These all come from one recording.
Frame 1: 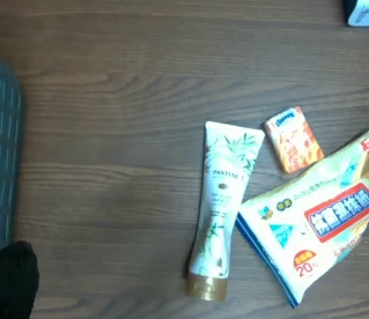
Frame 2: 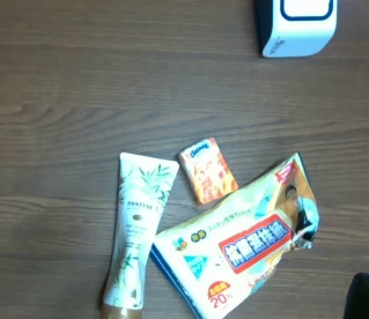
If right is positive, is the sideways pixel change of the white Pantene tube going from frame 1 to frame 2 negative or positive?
Negative.
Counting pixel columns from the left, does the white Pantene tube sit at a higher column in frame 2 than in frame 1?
No.
